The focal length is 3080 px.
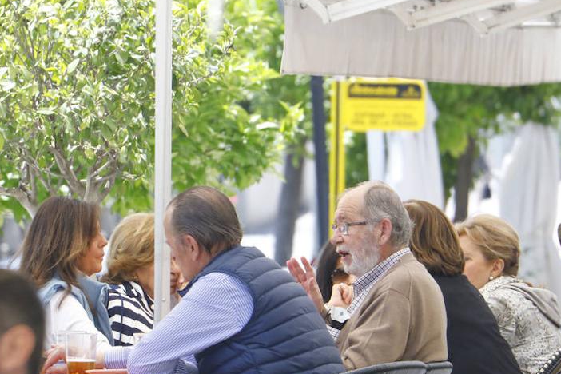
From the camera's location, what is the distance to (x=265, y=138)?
23596 millimetres

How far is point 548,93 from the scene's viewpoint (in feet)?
123

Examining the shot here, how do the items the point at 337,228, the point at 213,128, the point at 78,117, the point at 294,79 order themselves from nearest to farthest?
the point at 337,228 → the point at 78,117 → the point at 213,128 → the point at 294,79

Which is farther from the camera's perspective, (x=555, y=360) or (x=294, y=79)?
(x=294, y=79)

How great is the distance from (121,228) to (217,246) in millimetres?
4036

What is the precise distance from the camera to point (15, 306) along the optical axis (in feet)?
17.5

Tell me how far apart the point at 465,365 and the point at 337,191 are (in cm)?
1414

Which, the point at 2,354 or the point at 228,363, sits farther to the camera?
the point at 228,363

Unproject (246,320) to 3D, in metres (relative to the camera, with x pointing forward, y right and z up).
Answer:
(10.56, -0.12, -0.46)

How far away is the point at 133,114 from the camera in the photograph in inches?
599

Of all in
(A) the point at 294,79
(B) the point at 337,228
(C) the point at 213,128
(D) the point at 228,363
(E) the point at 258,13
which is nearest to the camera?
(D) the point at 228,363

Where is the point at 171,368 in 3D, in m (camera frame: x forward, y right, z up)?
(10.61, -0.38, -0.63)

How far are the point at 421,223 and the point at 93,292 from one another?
1454 mm

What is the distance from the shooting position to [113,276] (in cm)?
1489

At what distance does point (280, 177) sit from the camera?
24707 mm

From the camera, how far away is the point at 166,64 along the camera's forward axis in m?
13.6

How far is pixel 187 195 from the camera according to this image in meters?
10.9

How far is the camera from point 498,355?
42.5 feet

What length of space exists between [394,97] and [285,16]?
11.3 metres

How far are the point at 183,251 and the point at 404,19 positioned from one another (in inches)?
309

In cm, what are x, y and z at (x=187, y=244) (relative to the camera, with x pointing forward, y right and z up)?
(1082, -33, -20)

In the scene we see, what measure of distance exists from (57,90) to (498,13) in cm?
554

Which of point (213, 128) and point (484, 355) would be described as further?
point (213, 128)
